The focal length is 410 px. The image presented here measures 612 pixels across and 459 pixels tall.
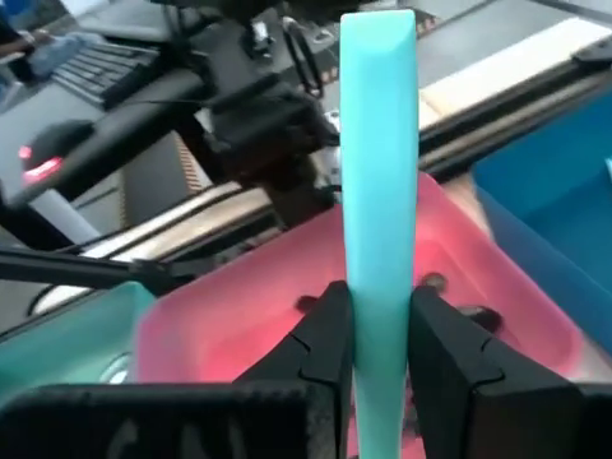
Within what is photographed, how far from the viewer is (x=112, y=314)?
38.4 cm

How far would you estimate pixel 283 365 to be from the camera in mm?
64

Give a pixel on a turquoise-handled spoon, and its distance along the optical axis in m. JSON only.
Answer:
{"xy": [381, 167], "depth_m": 0.081}

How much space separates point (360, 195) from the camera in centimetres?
8.4

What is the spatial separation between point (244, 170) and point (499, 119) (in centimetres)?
28.1

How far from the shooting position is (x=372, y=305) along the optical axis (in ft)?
0.299

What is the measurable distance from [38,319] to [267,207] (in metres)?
0.265

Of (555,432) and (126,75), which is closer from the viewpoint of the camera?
(555,432)

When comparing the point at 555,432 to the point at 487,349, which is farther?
the point at 487,349

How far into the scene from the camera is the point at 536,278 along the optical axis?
0.276 m

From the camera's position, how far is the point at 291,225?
391 mm

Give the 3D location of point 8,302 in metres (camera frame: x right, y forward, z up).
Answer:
(-1.430, 2.079, -0.354)

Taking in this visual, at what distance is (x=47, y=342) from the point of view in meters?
0.391

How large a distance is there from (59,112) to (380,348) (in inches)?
36.55

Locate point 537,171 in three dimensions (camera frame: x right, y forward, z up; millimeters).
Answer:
(191, 327, 48)

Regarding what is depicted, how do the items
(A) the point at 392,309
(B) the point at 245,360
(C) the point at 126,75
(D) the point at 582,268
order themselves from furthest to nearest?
(C) the point at 126,75, (B) the point at 245,360, (D) the point at 582,268, (A) the point at 392,309

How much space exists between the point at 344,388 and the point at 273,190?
1.028ft

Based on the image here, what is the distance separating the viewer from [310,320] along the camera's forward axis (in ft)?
0.264
